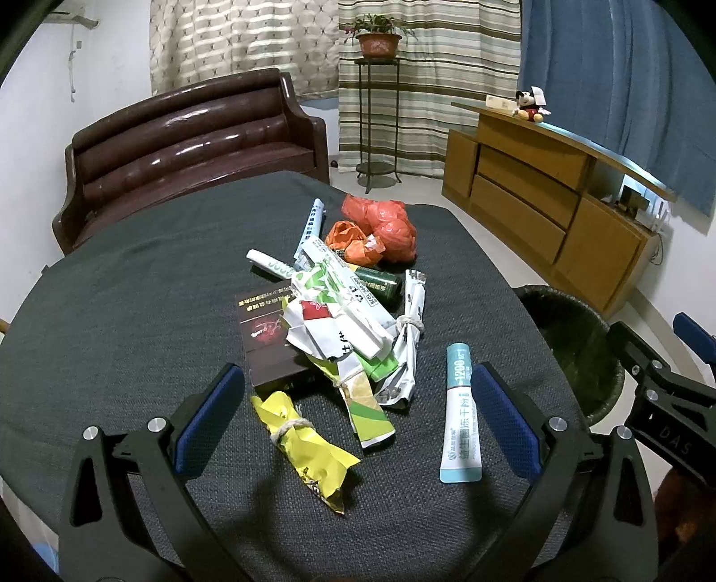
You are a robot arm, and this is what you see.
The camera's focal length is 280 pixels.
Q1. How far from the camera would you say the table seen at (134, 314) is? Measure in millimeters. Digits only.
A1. 209

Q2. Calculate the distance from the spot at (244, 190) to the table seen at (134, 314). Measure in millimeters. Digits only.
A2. 313

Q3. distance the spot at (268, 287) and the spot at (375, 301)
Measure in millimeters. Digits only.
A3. 84

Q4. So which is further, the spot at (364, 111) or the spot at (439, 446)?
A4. spot at (364, 111)

